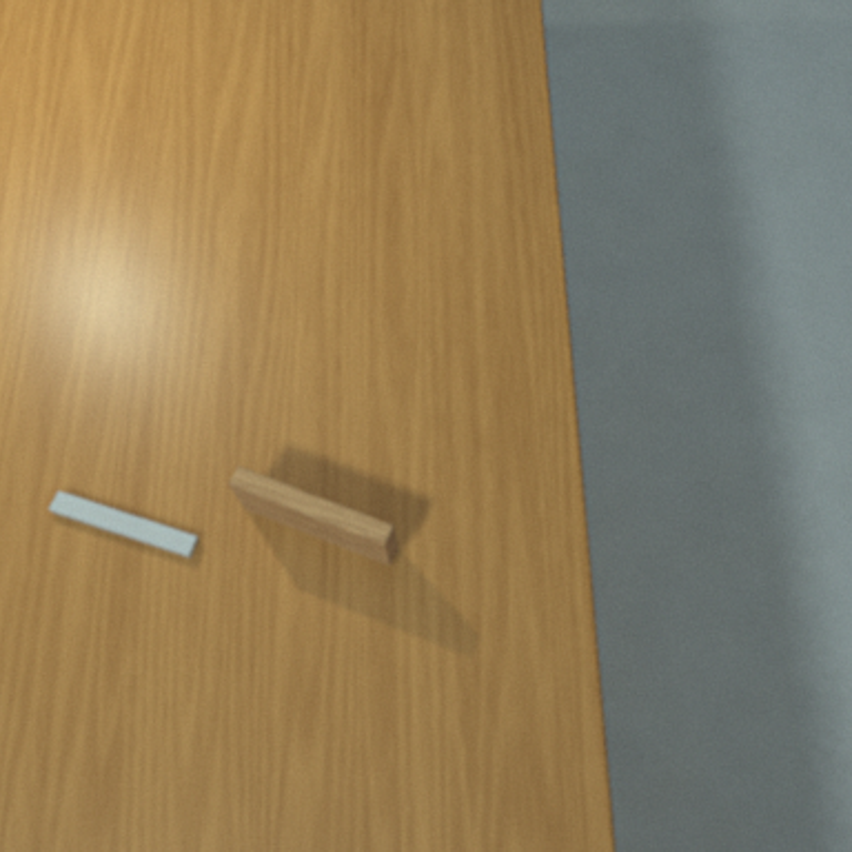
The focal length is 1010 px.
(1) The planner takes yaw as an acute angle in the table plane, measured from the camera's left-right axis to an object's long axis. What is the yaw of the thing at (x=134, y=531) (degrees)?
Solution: 19
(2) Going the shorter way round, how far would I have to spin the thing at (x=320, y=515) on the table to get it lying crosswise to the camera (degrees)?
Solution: 23
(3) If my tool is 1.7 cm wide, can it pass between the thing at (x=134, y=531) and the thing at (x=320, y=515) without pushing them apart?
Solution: Yep
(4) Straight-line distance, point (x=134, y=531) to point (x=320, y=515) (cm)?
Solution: 12.4
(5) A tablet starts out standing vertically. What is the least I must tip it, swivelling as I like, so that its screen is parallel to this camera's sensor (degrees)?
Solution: 67
